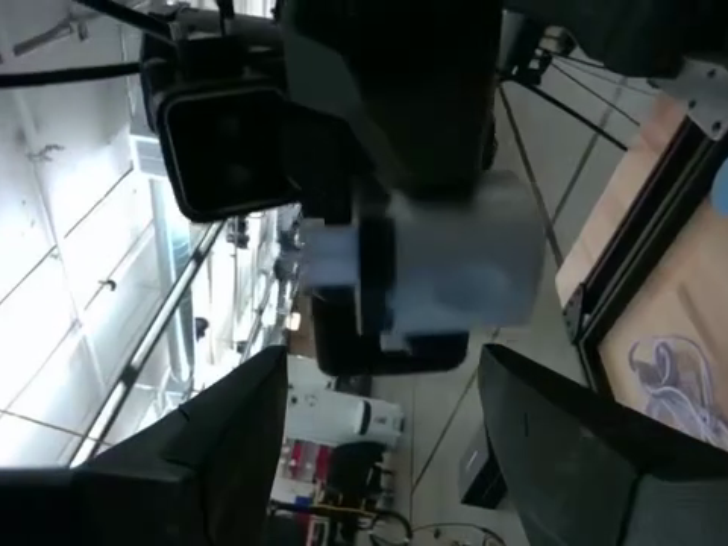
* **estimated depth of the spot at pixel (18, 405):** 3.20 m.
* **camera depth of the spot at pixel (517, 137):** 3.82 m.
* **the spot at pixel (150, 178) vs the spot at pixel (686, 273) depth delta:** 3.45 m.
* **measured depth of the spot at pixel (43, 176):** 3.01 m.
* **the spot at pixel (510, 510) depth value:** 2.73 m.
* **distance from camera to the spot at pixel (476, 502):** 3.02 m.
